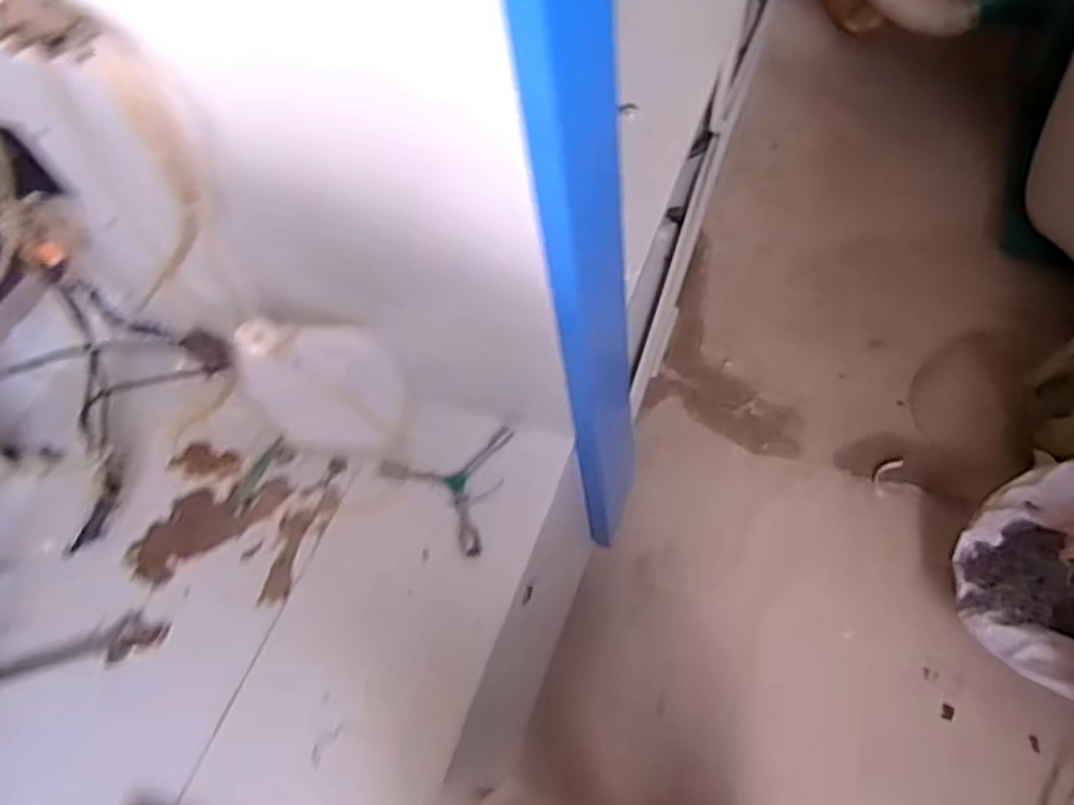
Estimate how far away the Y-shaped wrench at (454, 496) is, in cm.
104.0
